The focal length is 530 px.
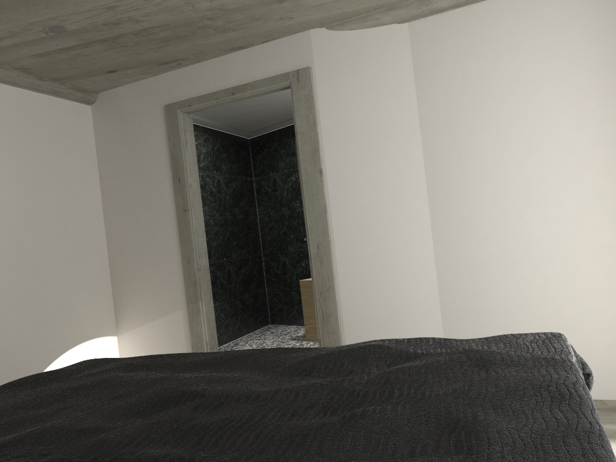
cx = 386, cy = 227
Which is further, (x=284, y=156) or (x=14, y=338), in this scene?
(x=284, y=156)

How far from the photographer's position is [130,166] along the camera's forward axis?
4.76 meters

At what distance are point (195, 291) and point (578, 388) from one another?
3814mm

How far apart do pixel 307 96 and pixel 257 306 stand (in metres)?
4.35

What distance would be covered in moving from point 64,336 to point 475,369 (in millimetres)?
4074

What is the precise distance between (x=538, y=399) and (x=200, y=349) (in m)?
3.82

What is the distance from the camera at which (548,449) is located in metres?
1.01

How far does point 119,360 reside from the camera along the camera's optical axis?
2.42 meters

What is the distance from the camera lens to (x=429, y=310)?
378cm

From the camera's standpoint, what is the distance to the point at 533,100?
11.3 feet

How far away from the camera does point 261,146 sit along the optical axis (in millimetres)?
7683

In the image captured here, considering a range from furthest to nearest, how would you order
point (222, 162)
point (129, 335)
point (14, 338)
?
1. point (222, 162)
2. point (129, 335)
3. point (14, 338)

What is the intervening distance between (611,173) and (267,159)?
5.40m

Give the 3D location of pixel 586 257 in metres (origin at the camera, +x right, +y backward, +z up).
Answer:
(1.27, -3.36, -0.19)

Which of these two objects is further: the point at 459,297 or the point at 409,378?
the point at 459,297

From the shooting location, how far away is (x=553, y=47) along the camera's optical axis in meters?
3.38

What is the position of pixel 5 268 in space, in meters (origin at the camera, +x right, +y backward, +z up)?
(-2.86, -3.94, -0.31)

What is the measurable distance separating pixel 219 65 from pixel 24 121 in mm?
1619

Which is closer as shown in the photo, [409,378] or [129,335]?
[409,378]

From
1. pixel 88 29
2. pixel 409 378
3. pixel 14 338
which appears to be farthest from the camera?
pixel 14 338

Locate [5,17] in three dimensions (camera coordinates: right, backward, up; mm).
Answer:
(-2341, -3226, 1285)

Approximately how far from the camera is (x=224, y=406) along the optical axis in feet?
4.90

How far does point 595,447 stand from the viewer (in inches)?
39.7
